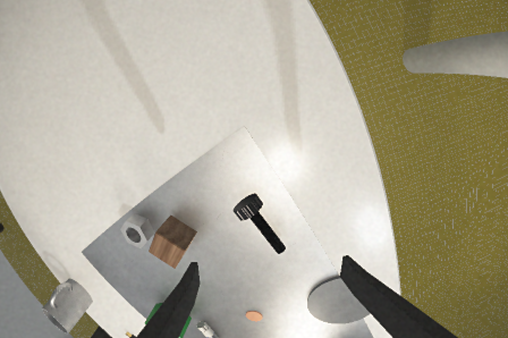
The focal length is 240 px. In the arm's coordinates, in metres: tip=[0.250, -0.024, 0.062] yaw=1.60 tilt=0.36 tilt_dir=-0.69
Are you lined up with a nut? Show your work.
Nut: at (141, 226)
Going straight down, the gripper lands at: (283, 207)
Offset right in the image ≈ -0.143 m
Offset up in the image ≈ -0.031 m
Image right, in the arm's axes = (cos(yaw), sin(yaw)) = (cos(1.60), sin(1.60)) = (-0.029, 1.000)
Image up, in the arm's axes = (-sin(yaw), cos(yaw)) = (-1.000, -0.029)
Move = offset right × image right + offset up × image up = -0.143 × (-0.029, 1.000) + (-0.031) × (-1.000, -0.029) = (0.035, -0.142) m
Target = tip + move = (0.250, -0.024) + (0.035, -0.142) = (0.285, -0.166) m
Distance to move = √(0.035² + (-0.142)²) = 0.146 m
Lined up (within 0.02 m)? 0.146 ≥ 0.02, so no
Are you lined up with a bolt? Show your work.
Bolt: at (250, 211)
Going straight down, the gripper lands at: (283, 207)
Offset right in the image ≈ -0.025 m
Offset up in the image ≈ 0.007 m
Image right, in the arm's axes = (cos(yaw), sin(yaw)) = (cos(1.60), sin(1.60)) = (-0.029, 1.000)
Image up, in the arm's axes = (-sin(yaw), cos(yaw)) = (-1.000, -0.029)
Move = offset right × image right + offset up × image up = -0.025 × (-0.029, 1.000) + 0.007 × (-1.000, -0.029) = (-0.006, -0.025) m
Target = tip + move = (0.250, -0.024) + (-0.006, -0.025) = (0.244, -0.049) m
Distance to move = √((-0.006)² + (-0.025)²) = 0.026 m
Lined up (within 0.02 m)? 0.026 ≥ 0.02, so no
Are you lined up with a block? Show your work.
Block: at (171, 241)
Going straight down, the gripper lands at: (283, 207)
Offset right in the image ≈ -0.097 m
Offset up in the image ≈ -0.029 m
Image right, in the arm's axes = (cos(yaw), sin(yaw)) = (cos(1.60), sin(1.60)) = (-0.029, 1.000)
Image up, in the arm's axes = (-sin(yaw), cos(yaw)) = (-1.000, -0.029)
Move = offset right × image right + offset up × image up = -0.097 × (-0.029, 1.000) + (-0.029) × (-1.000, -0.029) = (0.032, -0.096) m
Target = tip + move = (0.250, -0.024) + (0.032, -0.096) = (0.282, -0.120) m
Distance to move = √(0.032² + (-0.096)²) = 0.101 m
Lined up (within 0.02 m)? 0.101 ≥ 0.02, so no
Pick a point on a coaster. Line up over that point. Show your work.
Coaster: at (335, 303)
Going straight down, the gripper lands at: (283, 207)
Offset right in the image ≈ 0.070 m
Offset up in the image ≈ -0.116 m
Image right, in the arm's axes = (cos(yaw), sin(yaw)) = (cos(1.60), sin(1.60)) = (-0.029, 1.000)
Image up, in the arm's axes = (-sin(yaw), cos(yaw)) = (-1.000, -0.029)
Move = offset right × image right + offset up × image up = 0.070 × (-0.029, 1.000) + (-0.116) × (-1.000, -0.029) = (0.114, 0.073) m
Target = tip + move = (0.250, -0.024) + (0.114, 0.073) = (0.364, 0.049) m
Distance to move = √(0.114² + 0.073²) = 0.135 m
Already lined up (within 0.02 m)? 0.135 ≥ 0.02, so no
